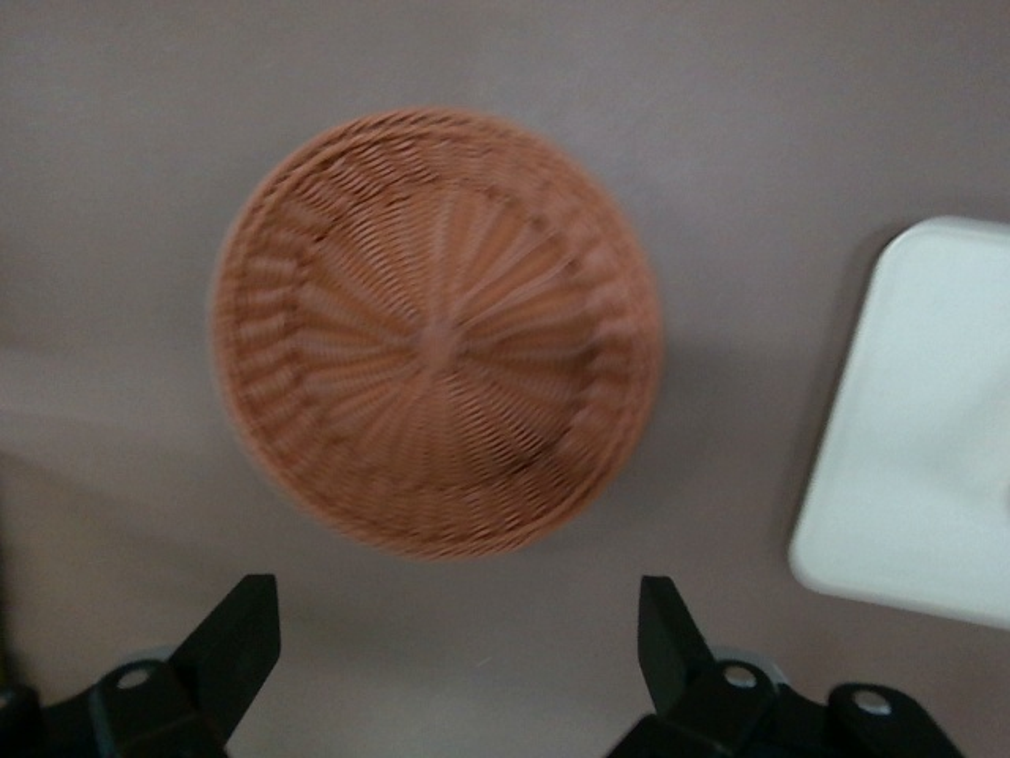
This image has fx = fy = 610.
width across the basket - 11.4 inches.
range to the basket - 17.2 inches.
